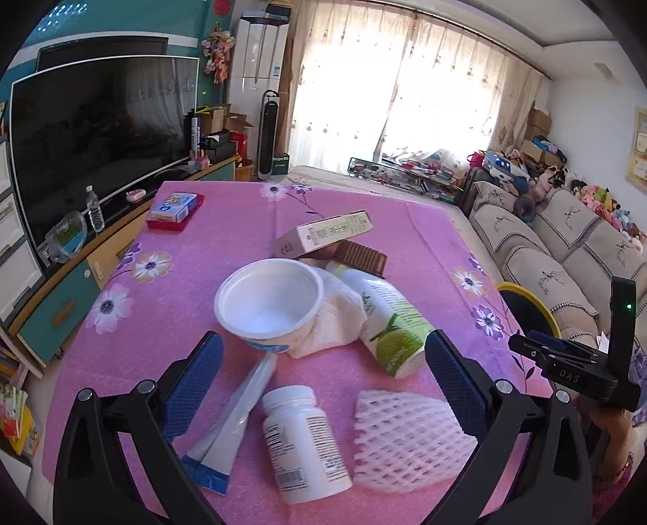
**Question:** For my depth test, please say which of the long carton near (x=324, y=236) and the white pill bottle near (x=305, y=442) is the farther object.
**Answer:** the long carton

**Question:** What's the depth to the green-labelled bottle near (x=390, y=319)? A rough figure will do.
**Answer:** ~0.20m

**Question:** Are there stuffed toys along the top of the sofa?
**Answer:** Yes, there are

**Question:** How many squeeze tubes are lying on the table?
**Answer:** One

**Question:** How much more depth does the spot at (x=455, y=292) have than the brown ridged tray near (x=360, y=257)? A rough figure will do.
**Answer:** ~0.06m

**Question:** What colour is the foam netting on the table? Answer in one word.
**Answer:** White

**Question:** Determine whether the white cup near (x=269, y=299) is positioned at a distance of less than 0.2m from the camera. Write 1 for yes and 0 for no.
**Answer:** 0

